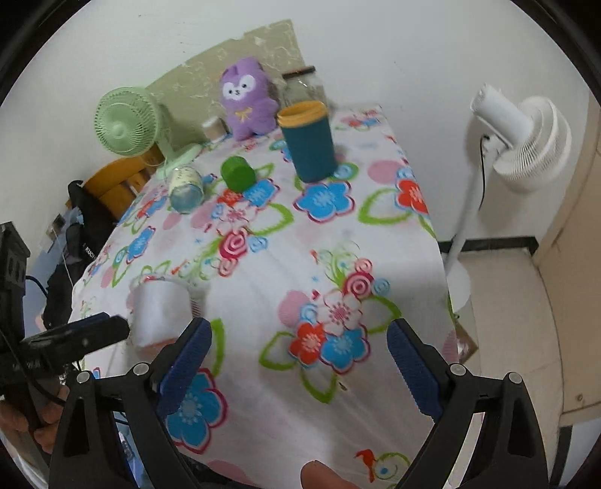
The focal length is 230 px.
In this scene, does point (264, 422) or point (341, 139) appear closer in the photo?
point (264, 422)

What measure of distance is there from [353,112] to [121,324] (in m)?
0.585

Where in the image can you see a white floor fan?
(526, 143)

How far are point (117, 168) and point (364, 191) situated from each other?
0.962 meters

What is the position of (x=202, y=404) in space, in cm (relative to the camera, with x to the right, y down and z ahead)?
(-9.2, 14.0, 17.3)

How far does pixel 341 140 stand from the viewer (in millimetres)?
388

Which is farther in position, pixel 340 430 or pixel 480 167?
pixel 480 167

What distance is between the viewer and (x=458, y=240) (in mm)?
672

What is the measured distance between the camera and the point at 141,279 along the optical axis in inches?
12.31

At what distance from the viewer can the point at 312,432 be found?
14.1 centimetres

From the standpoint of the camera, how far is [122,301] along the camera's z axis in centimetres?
29.8

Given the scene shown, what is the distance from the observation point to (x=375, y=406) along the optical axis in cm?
14.1

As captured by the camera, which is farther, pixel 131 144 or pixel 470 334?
pixel 470 334

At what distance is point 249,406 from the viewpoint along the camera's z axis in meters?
0.165

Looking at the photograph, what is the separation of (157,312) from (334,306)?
168 millimetres

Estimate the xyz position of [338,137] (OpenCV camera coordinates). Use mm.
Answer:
(76, -228, 399)

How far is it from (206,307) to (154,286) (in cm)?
6.5

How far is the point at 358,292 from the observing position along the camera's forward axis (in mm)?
205
